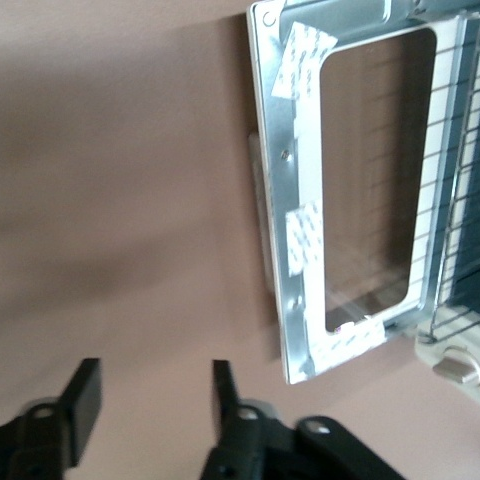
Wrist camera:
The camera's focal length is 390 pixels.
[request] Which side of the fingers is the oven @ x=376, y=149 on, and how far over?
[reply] right by 16.4 cm
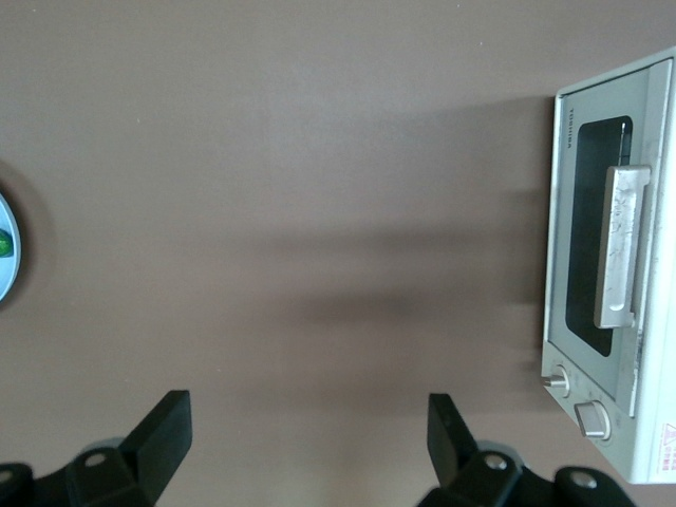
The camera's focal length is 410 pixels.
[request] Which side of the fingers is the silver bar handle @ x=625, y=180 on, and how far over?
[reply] right by 22.8 cm
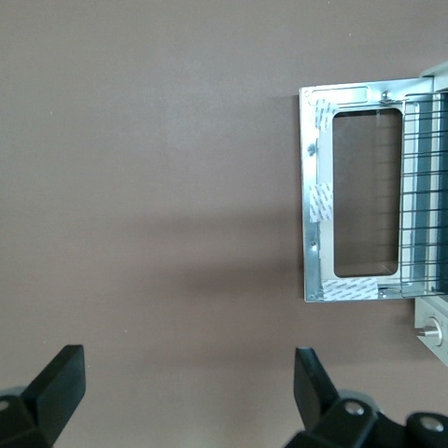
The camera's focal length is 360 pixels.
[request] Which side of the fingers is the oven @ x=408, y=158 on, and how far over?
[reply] right by 25.3 cm
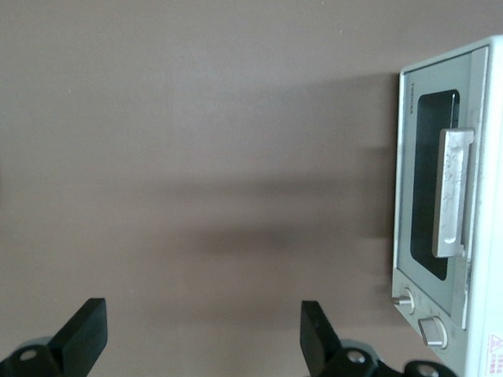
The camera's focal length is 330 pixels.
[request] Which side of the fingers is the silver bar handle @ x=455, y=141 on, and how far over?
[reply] right by 23.0 cm
